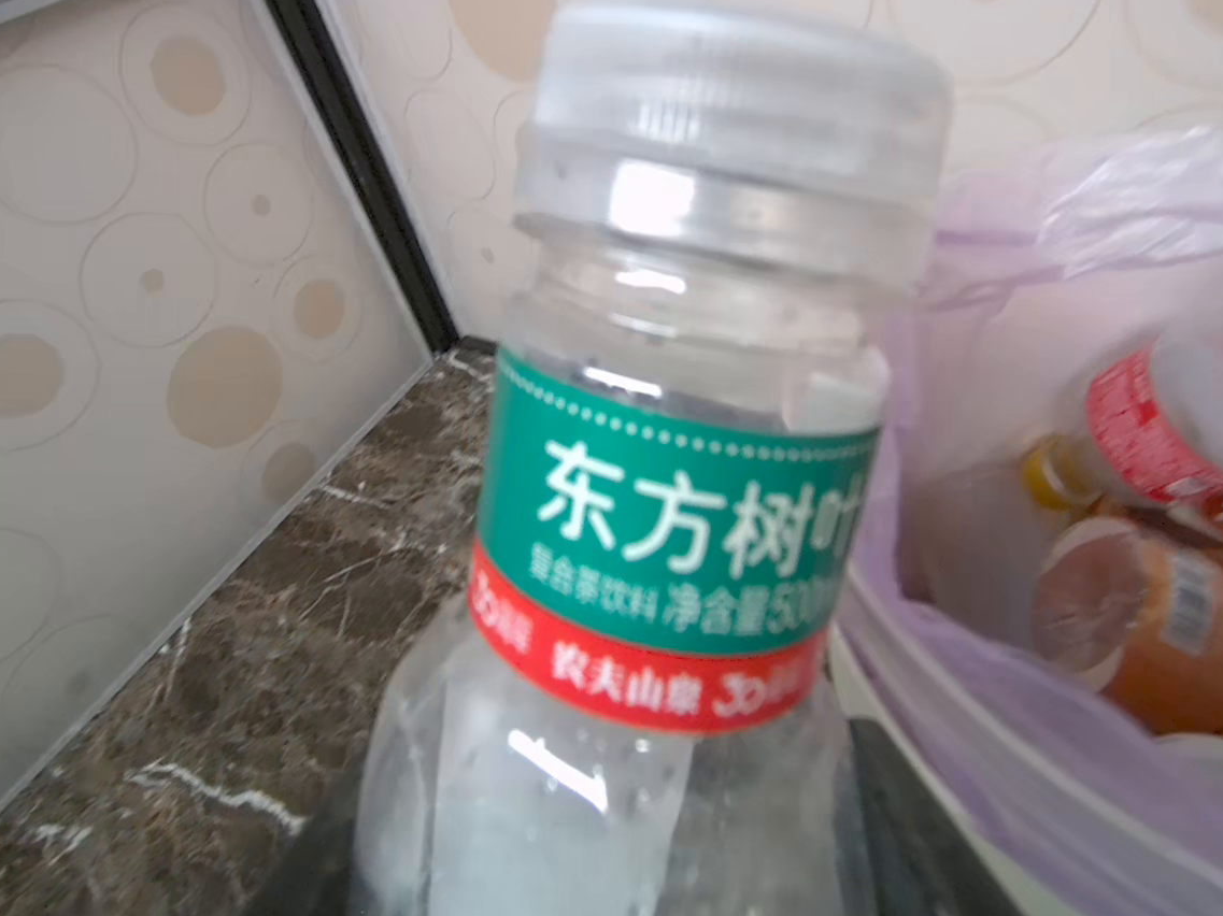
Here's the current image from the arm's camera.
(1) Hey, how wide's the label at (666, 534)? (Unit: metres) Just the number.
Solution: 0.037
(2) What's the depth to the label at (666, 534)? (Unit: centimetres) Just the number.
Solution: 6.5
